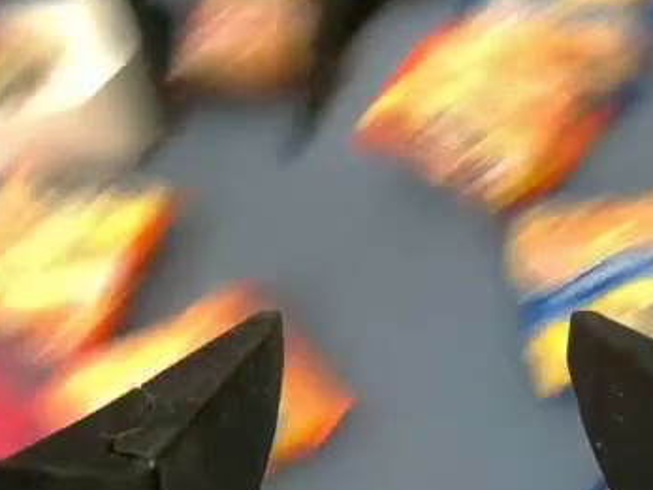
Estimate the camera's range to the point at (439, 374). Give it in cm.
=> Roughly 34.4 centimeters
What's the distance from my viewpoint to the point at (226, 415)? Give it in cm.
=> Roughly 7.7 centimeters
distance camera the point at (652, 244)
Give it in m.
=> Roughly 0.317 meters
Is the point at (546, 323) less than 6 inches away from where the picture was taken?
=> No
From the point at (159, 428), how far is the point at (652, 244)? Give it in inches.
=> Roughly 12.5 inches
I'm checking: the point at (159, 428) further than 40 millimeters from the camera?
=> Yes
